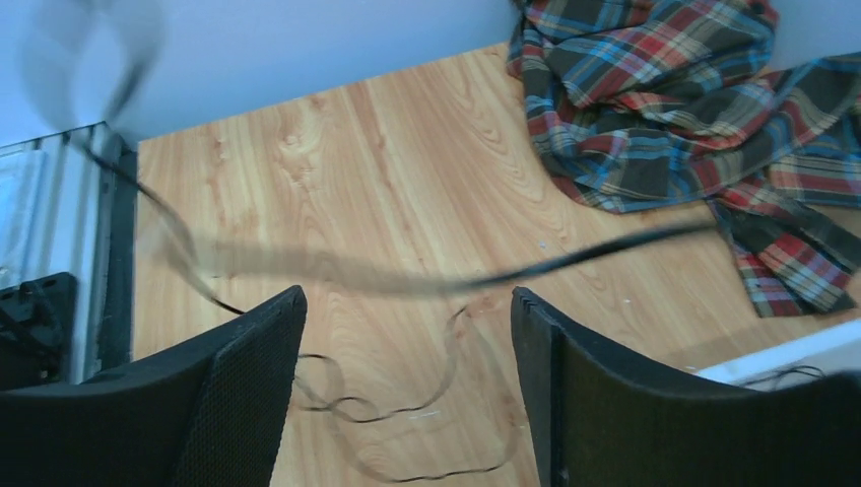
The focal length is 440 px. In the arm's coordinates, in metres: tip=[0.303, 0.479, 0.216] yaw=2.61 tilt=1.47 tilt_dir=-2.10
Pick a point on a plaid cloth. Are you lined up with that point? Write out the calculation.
Plaid cloth: at (665, 129)
Where the gripper would land if it went straight down: (428, 425)
Gap right in the picture ≈ 0.229 m
Gap up in the picture ≈ 0.258 m
Picture right, in the arm's axes = (cos(yaw), sin(yaw)) = (cos(2.61), sin(2.61)) = (-0.862, 0.507)
Picture up, in the arm's axes = (-sin(yaw), cos(yaw)) = (-0.507, -0.862)
Move = gap right × picture right + gap up × picture up = 0.229 × (-0.862, 0.507) + 0.258 × (-0.507, -0.862) = (-0.328, -0.106) m
Goal = tip + move = (0.303, 0.479) + (-0.328, -0.106) = (-0.025, 0.373) m
Distance to move = √((-0.328)² + (-0.106)²) = 0.345 m
Lined up (within 0.02 m)? 0.345 ≥ 0.02, so no
